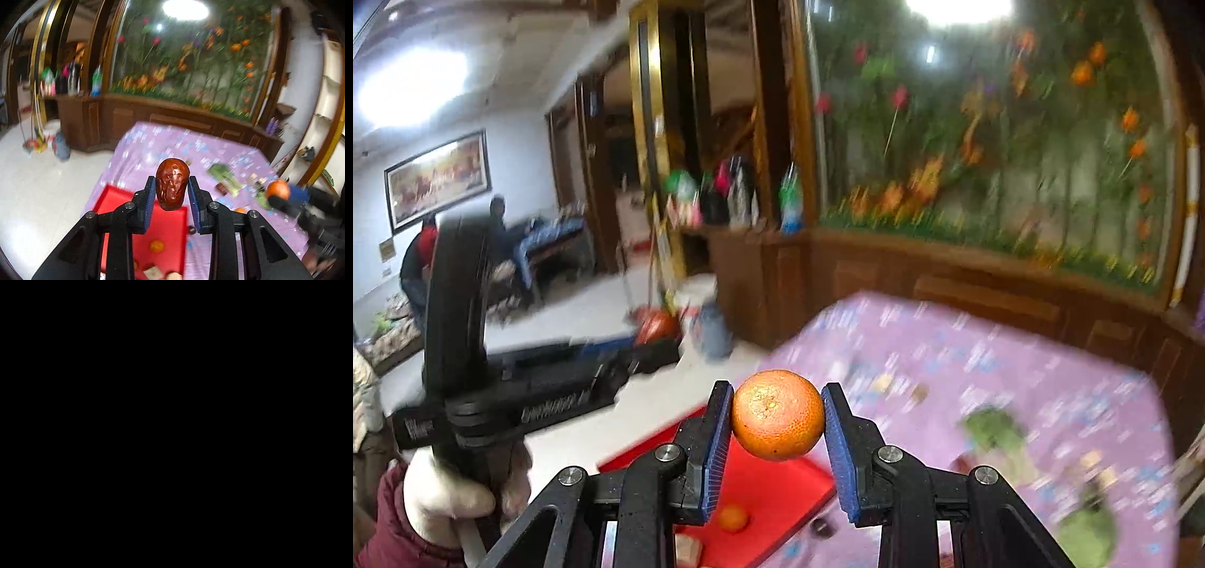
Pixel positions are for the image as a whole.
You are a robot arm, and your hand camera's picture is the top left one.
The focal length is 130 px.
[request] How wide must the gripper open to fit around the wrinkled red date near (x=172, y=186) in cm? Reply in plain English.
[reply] Just about 2.7 centimeters.
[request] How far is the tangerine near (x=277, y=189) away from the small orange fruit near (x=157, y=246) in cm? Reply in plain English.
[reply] Approximately 26.3 centimeters.
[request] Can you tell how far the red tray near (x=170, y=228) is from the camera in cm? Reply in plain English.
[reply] The depth is 30.0 centimeters.
